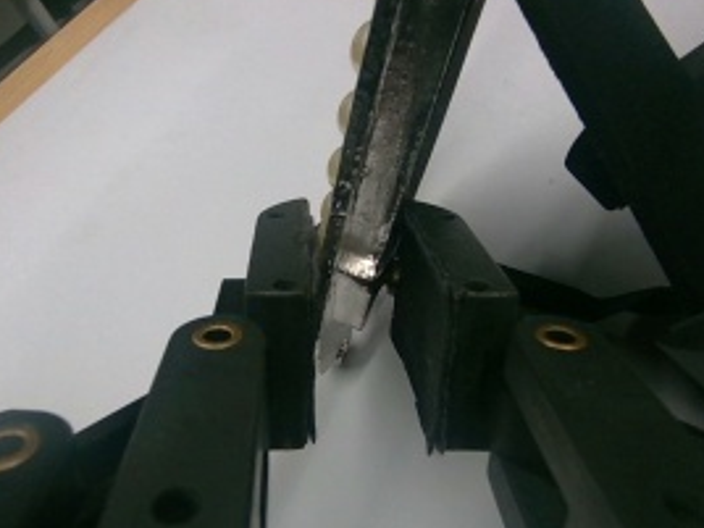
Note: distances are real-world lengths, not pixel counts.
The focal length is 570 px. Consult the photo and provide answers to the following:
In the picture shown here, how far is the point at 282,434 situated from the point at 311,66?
24.2 centimetres

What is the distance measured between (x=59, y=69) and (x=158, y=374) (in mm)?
421

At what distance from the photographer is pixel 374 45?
0.270 ft

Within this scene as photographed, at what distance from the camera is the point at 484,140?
230 millimetres

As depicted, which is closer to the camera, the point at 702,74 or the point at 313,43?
the point at 702,74

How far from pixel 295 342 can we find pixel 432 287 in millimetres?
23

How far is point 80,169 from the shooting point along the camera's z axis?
28.9cm

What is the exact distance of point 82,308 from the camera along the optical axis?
0.22 metres

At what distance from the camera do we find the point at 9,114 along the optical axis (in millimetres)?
386

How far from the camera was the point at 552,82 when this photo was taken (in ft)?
0.79

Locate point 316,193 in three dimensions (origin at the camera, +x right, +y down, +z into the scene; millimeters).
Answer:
(-15, -29, 233)

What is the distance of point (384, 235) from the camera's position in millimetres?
103

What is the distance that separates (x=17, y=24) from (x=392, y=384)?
198.2cm

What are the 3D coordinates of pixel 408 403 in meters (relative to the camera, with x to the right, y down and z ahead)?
(0.016, 0.041, 0.168)

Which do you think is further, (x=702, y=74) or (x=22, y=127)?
(x=22, y=127)

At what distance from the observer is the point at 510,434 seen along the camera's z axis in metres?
0.08

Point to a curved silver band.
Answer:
(400, 119)

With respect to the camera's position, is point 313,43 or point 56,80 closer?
point 313,43
